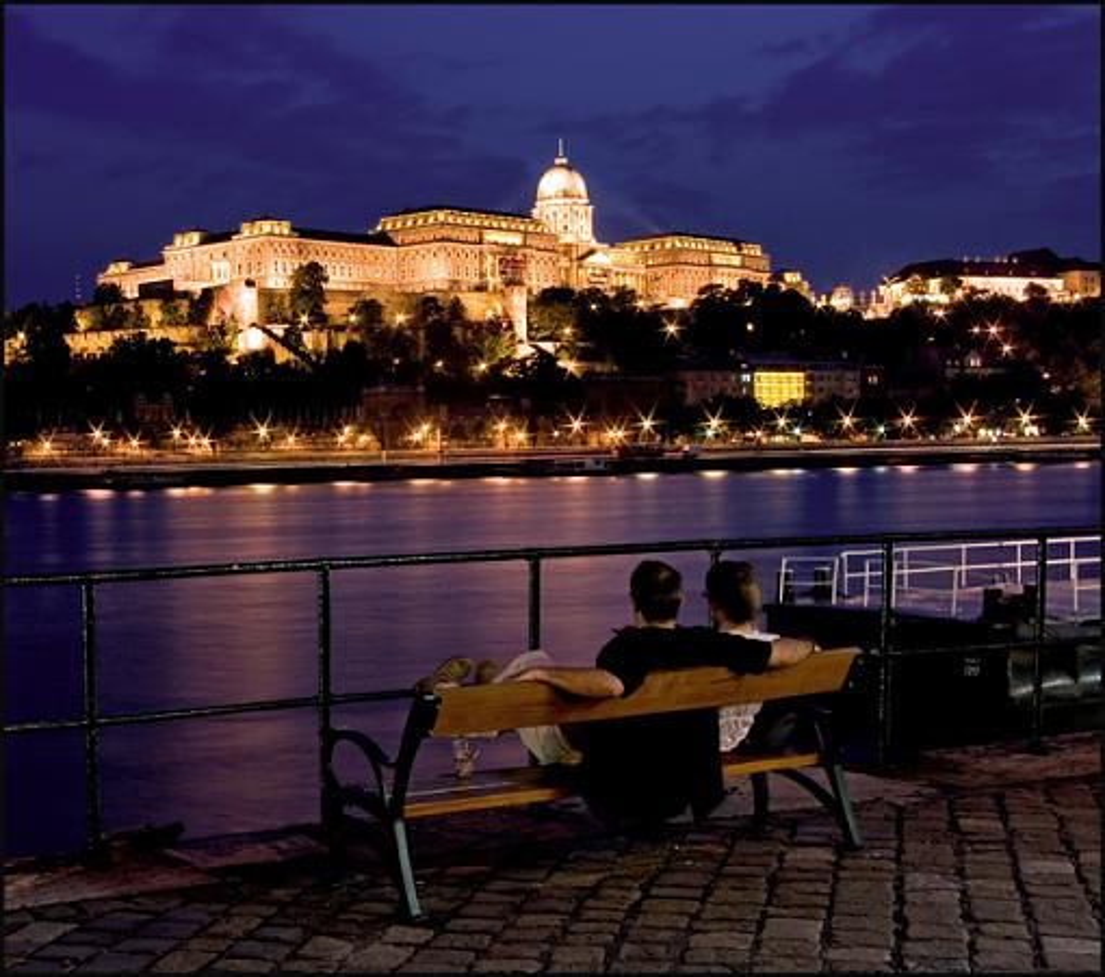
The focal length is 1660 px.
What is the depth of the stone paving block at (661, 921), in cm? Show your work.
Edge pixels: (634, 920), (688, 920)
Real size ~ 18.3 cm
Size in the image = 688 - 634 = 54 px
Distance = focal length * real size / size in the image = 1660 * 18.3 / 54 = 562.6 cm
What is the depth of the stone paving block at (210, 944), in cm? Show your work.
Edge pixels: (187, 944), (233, 944)
Real size ~ 15.3 cm
Size in the image = 233 - 187 = 46 px
Distance = focal length * real size / size in the image = 1660 * 15.3 / 46 = 552.1 cm
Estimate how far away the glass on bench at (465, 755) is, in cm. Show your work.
Edge pixels: (464, 737), (464, 778)
Real size ~ 16.0 cm
Size in the image = 778 - 737 = 41 px
Distance = focal length * real size / size in the image = 1660 * 16.0 / 41 = 647.8 cm
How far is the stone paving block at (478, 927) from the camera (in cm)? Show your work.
Edge pixels: (443, 927), (505, 924)
Real size ~ 21.1 cm
Size in the image = sqrt((505 - 443)**2 + (927 - 924)**2) = 62 px
Distance = focal length * real size / size in the image = 1660 * 21.1 / 62 = 564.9 cm
